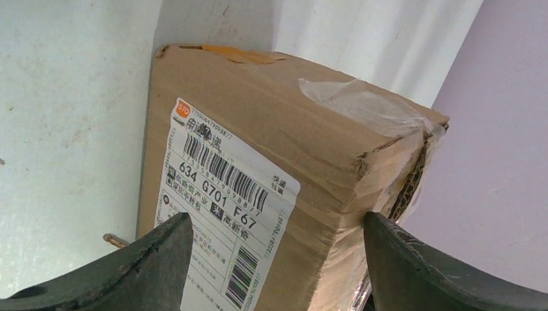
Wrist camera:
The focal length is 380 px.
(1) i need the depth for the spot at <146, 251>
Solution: Roughly 10.1 cm.
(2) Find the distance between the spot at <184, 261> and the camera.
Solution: Roughly 13.7 cm.
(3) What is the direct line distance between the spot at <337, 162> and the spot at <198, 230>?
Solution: Roughly 8.2 cm.
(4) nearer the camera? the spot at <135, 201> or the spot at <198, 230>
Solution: The spot at <198, 230>.
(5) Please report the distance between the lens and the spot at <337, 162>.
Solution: Roughly 12.4 cm.
